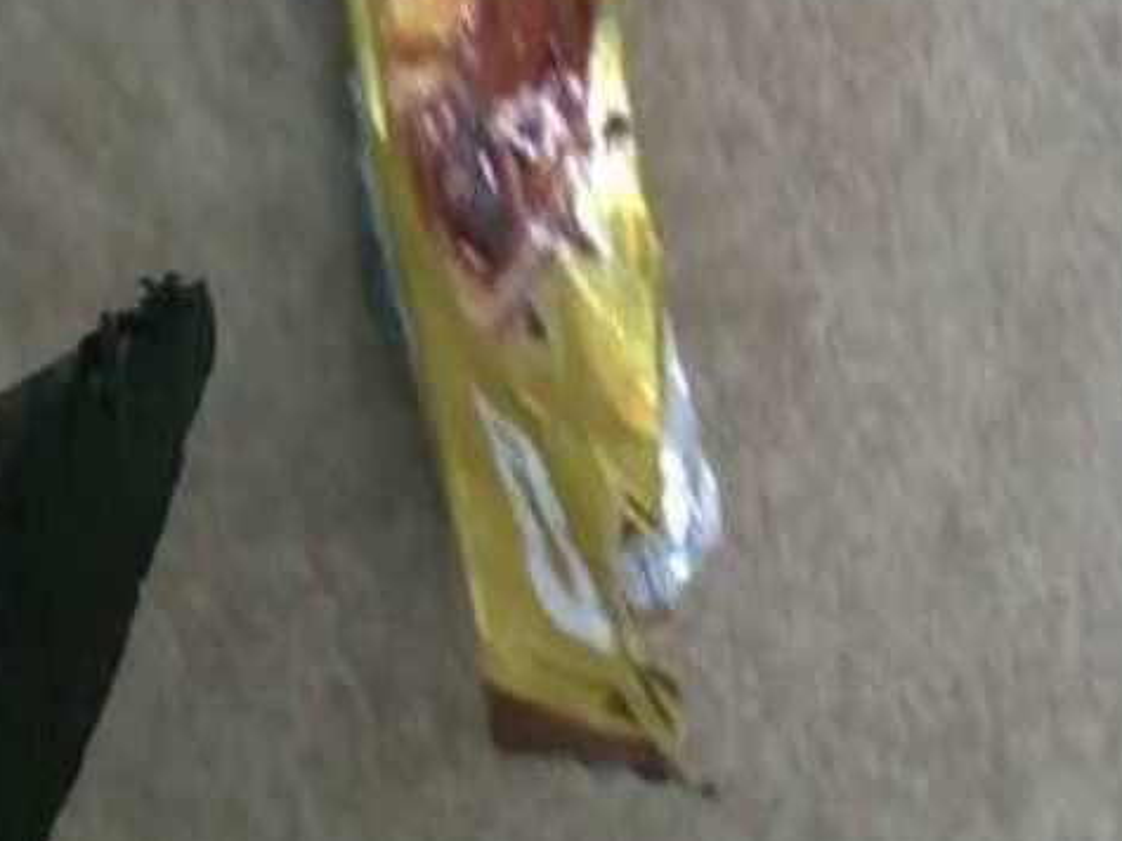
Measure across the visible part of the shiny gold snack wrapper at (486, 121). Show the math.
True size: about 5.0 cm
Opposite edges: (362, 138), (631, 102)
Size in the image = sqrt((631 - 362)^2 + (138 - 102)^2) = 271 px
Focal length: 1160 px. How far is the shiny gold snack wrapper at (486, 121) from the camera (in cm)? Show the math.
Distance from the camera = focal length * true size / size in the image = 1160 * 5.0 / 271 = 21.4 cm
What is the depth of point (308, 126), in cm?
20.1
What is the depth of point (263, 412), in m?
0.191
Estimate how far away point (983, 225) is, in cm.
30.9
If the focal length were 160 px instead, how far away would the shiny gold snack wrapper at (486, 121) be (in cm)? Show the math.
Distance from the camera = focal length * true size / size in the image = 160 * 5.0 / 271 = 3.0 cm
